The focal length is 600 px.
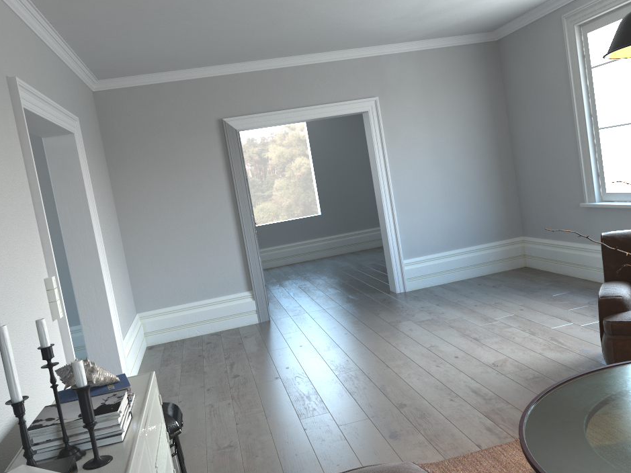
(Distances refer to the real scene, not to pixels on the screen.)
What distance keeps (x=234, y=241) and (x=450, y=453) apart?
3.89 m

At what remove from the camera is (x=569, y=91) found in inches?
224

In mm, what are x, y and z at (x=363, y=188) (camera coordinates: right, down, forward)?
(865, -870, 10766)

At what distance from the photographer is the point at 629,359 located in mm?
3094

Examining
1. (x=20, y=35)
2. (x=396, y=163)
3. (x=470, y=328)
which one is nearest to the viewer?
(x=20, y=35)

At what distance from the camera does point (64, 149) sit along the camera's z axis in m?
4.53

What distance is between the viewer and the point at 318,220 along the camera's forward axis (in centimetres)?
1064

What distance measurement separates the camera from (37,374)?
2.67 m

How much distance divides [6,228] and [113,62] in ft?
10.2

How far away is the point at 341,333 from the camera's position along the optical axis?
215 inches

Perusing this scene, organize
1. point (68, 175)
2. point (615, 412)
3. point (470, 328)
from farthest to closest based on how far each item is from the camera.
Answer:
point (470, 328) → point (68, 175) → point (615, 412)

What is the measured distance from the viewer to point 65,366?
2.05 meters

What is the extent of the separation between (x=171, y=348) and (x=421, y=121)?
3639 millimetres

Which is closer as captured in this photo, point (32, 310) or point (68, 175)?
point (32, 310)

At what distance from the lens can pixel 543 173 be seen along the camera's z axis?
6.37 metres

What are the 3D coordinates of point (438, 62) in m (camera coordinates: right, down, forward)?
(1.39, -1.96, 6.68)

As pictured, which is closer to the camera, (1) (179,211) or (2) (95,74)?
(2) (95,74)

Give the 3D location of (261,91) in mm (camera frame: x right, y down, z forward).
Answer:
(-570, -1537, 6318)

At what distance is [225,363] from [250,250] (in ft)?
5.15

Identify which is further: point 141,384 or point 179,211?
point 179,211

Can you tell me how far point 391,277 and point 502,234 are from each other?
4.67 ft

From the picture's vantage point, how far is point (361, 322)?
225 inches

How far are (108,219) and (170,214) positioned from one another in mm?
810
